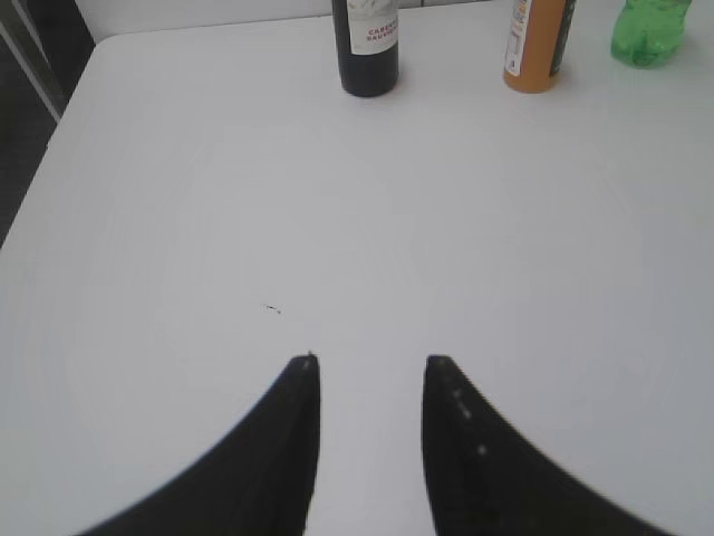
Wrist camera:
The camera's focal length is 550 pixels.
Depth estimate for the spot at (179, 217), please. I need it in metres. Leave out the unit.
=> 0.425
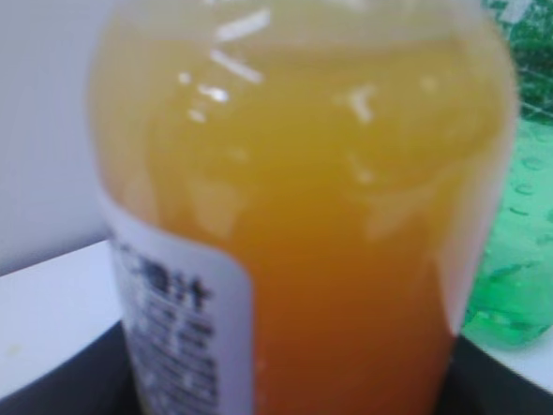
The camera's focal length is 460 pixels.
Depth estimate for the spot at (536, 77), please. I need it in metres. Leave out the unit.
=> 0.130
